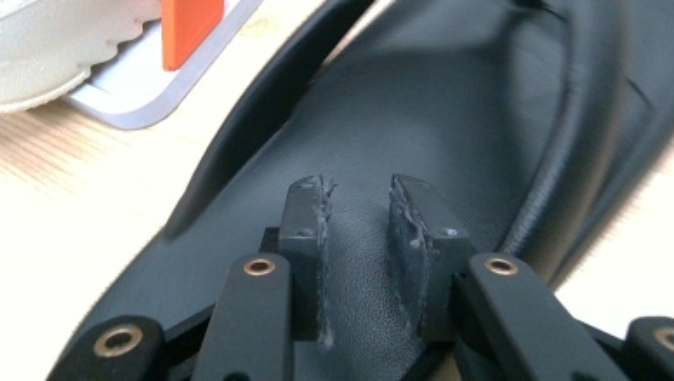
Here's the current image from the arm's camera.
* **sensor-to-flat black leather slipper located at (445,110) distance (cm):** 13.6
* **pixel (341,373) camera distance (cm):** 9.3
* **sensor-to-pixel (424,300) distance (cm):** 7.8
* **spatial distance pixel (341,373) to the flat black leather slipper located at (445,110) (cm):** 9.3
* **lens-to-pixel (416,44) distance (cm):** 16.1
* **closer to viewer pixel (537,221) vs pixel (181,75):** pixel (537,221)
